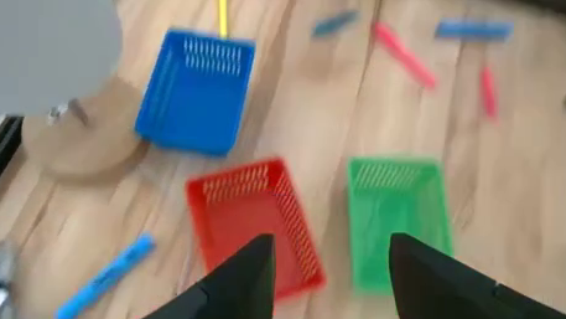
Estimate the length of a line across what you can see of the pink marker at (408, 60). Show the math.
Physical span ≈ 13.1 cm
Edge pixels: (375, 24), (432, 86)
Span in the image = √((432 - 375)² + (86 - 24)²) = 84 px
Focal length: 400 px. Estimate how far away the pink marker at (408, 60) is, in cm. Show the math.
Distance = focal length × physical span / span in the image = 400 × 13.1 / 84 = 62.4 cm
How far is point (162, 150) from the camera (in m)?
0.503
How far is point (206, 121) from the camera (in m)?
0.522
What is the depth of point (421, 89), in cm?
58.8
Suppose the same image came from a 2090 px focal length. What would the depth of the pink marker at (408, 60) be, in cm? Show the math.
Distance = focal length × physical span / span in the image = 2090 × 13.1 / 84 = 325.9 cm
